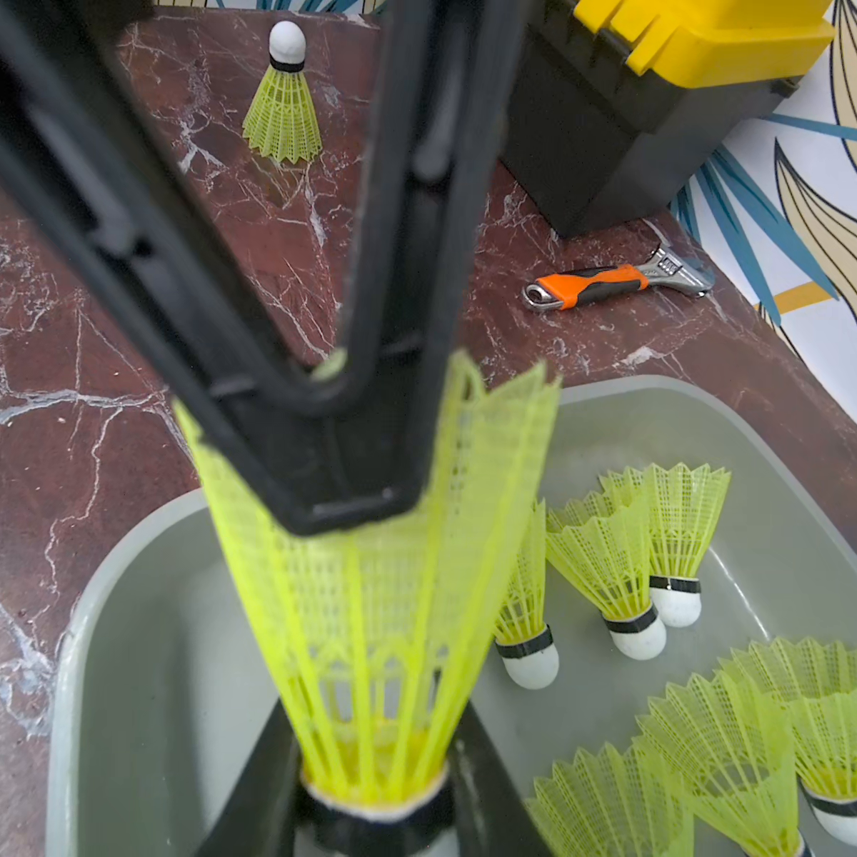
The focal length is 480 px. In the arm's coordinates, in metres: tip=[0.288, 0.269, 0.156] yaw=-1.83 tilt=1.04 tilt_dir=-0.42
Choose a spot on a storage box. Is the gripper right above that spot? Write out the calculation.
Storage box: at (81, 644)
Going straight down, the gripper lands at: (372, 697)
Offset right in the image ≈ -0.076 m
Offset up in the image ≈ 0.017 m
Image right, in the arm's axes = (cos(yaw), sin(yaw)) = (cos(-1.83), sin(-1.83)) = (-0.256, -0.967)
Image up, in the arm's axes = (-sin(yaw), cos(yaw)) = (0.967, -0.256)
Move = offset right × image right + offset up × image up = -0.076 × (-0.256, -0.967) + 0.017 × (0.967, -0.256) = (0.036, 0.069) m
Goal = tip + move = (0.288, 0.269) + (0.036, 0.069) = (0.324, 0.338) m
Distance to move = √(0.036² + 0.069²) = 0.078 m
Lined up (within 0.02 m)? 0.078 ≥ 0.02, so no
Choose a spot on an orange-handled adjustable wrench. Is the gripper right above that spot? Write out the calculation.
Orange-handled adjustable wrench: at (615, 286)
Going straight down, the gripper lands at: (372, 697)
Offset right in the image ≈ 0.231 m
Offset up in the image ≈ 0.287 m
Image right, in the arm's axes = (cos(yaw), sin(yaw)) = (cos(-1.83), sin(-1.83)) = (-0.256, -0.967)
Image up, in the arm's axes = (-sin(yaw), cos(yaw)) = (0.967, -0.256)
Move = offset right × image right + offset up × image up = 0.231 × (-0.256, -0.967) + 0.287 × (0.967, -0.256) = (0.218, -0.297) m
Goal = tip + move = (0.288, 0.269) + (0.218, -0.297) = (0.506, -0.028) m
Distance to move = √(0.218² + (-0.297)²) = 0.368 m
Lined up (within 0.02 m)? 0.368 ≥ 0.02, so no
